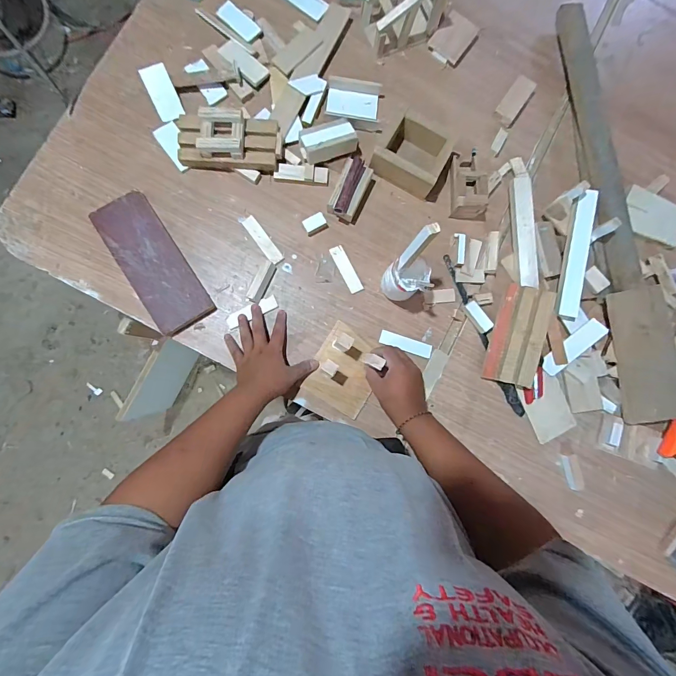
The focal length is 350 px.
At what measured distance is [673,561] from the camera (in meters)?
0.645

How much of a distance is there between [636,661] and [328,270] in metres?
0.559

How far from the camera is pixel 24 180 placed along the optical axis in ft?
1.941

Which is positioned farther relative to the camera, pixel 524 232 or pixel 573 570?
pixel 524 232

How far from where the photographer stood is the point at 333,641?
18.7 cm

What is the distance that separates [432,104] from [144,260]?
604 millimetres

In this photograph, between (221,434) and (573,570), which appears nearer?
(573,570)

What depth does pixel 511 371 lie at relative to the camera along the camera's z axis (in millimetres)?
606

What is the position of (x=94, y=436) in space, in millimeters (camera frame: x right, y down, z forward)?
(-899, 364, 1301)

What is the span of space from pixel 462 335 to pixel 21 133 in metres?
1.781

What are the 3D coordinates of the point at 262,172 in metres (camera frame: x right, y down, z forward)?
(-0.135, -0.295, 0.627)

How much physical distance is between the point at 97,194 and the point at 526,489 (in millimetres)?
910

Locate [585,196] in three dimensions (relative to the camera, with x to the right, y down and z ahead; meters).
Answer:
(0.444, -0.254, 0.634)

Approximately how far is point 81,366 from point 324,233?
117.7 cm

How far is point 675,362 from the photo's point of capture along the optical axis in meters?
0.603

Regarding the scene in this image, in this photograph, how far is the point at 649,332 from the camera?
1.973 ft

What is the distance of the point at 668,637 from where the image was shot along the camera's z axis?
1314mm

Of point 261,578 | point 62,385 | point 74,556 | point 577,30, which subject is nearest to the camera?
point 261,578

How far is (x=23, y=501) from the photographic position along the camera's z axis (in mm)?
1267

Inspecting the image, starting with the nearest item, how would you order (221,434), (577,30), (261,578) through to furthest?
1. (261,578)
2. (221,434)
3. (577,30)

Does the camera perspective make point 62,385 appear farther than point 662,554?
Yes

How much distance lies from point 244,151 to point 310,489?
569mm

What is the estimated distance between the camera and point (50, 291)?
4.173ft
